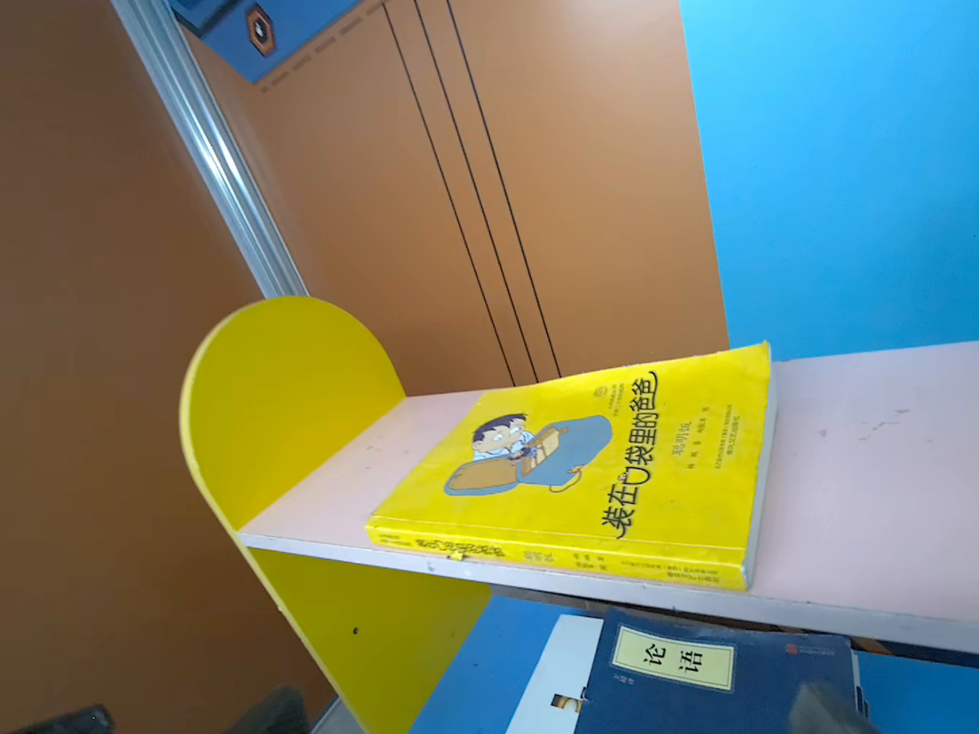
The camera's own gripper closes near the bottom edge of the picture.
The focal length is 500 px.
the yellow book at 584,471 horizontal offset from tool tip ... right by 0.022 m
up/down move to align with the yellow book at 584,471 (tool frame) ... down by 0.049 m
